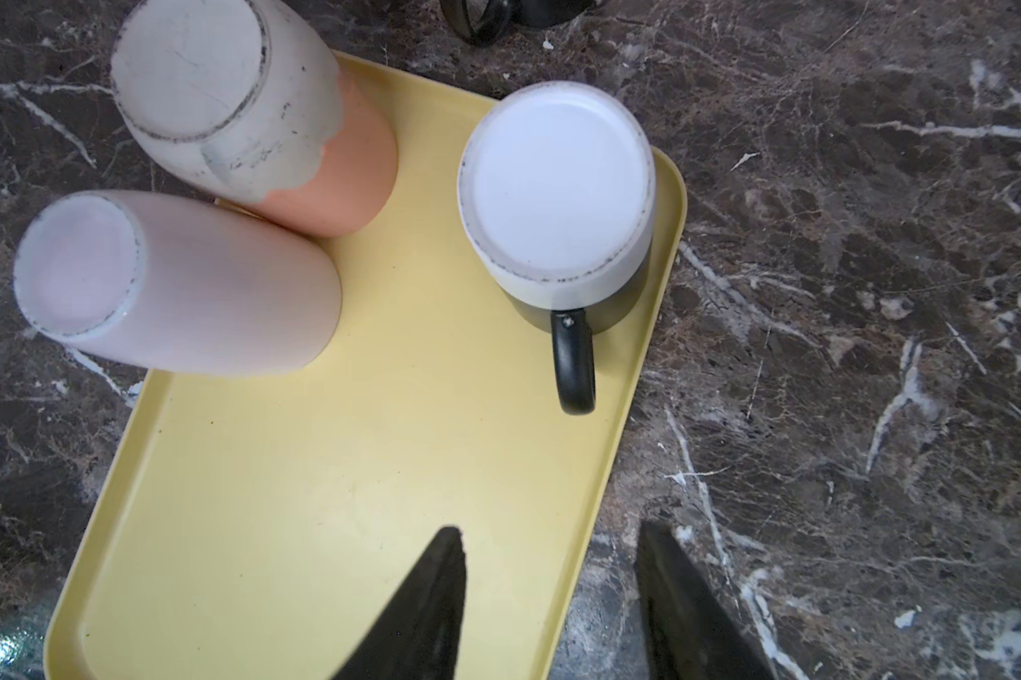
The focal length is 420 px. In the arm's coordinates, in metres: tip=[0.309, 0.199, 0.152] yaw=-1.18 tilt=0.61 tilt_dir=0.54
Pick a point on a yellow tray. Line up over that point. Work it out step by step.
Yellow tray: pixel (283, 489)
Spot straight below the gripper: (573, 442)
Offset right in the picture: about -0.169 m
Offset up in the picture: about -0.027 m
Picture right, in the arm's axes = (cos(yaw), sin(yaw)) = (cos(-1.18), sin(-1.18)) = (0.381, -0.925)
Picture up, in the arm's axes = (-sin(yaw), cos(yaw)) = (0.925, 0.381)
Move = offset right * picture right + offset up * picture up = -0.169 * (0.381, -0.925) + (-0.027) * (0.925, 0.381) = (-0.089, 0.146) m
Target = tip + move = (0.309, 0.199) + (-0.089, 0.146) = (0.220, 0.345) m
Length of the move = sqrt((-0.089)^2 + 0.146^2) = 0.171 m
Lined up before moving (within 0.02 m)? 0.171 >= 0.02, so no
